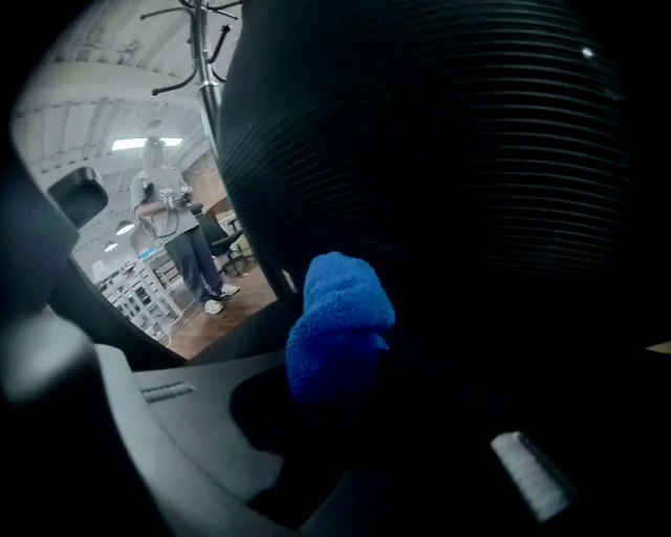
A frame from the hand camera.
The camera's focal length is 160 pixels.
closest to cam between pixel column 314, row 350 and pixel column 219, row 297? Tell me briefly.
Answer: Should be pixel column 314, row 350.
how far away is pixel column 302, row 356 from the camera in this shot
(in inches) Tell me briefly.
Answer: The camera is 2.6 in from pixel column 302, row 356.
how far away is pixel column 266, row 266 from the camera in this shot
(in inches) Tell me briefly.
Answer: Somewhere near 15.3 in.
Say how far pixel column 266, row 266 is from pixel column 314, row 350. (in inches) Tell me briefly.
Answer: Estimated: 14.4 in.
